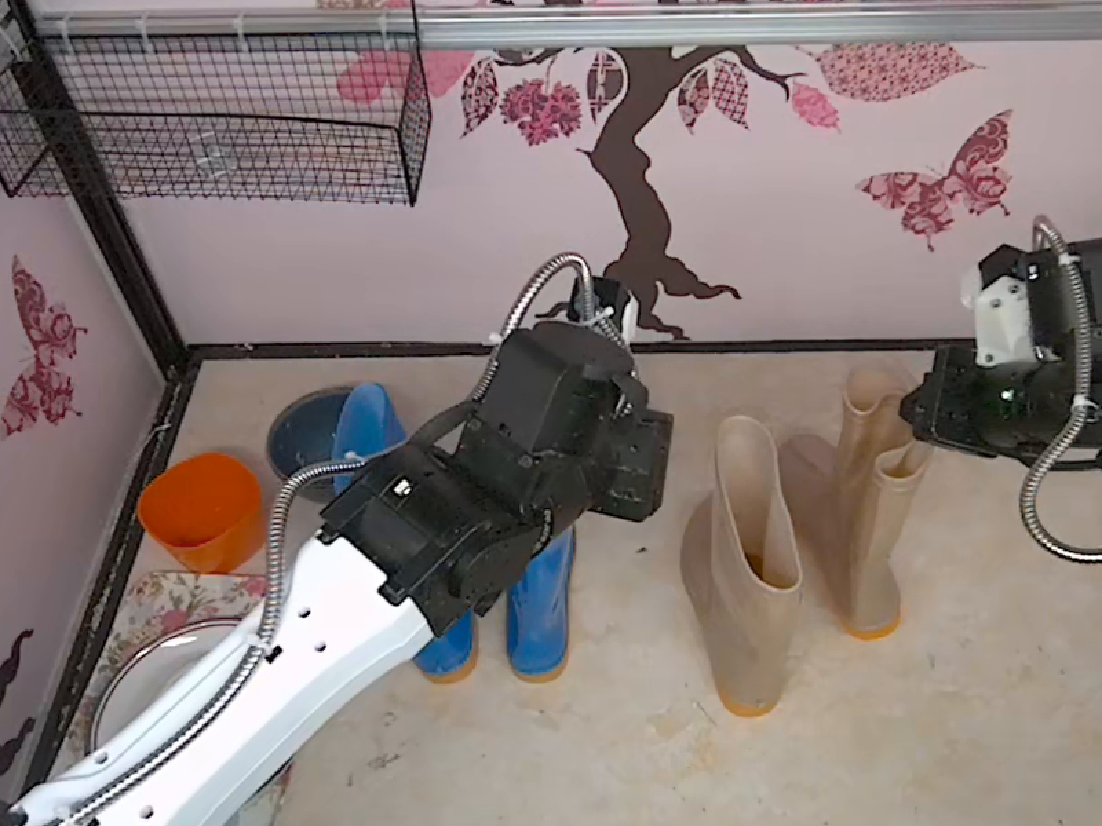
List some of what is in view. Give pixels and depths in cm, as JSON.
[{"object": "black wire basket", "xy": [284, 120], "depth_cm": 81.6}]
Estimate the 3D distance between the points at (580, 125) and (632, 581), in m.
0.48
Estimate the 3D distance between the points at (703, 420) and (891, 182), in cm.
42.0
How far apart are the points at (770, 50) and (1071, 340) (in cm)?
53.4
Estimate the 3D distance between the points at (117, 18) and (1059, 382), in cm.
87.3
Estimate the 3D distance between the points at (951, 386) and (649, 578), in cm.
43.9
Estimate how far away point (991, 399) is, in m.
0.66
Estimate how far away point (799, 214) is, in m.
1.15
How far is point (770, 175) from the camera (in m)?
1.12
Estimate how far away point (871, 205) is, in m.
1.15
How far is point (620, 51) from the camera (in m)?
0.99
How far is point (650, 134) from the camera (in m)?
1.07
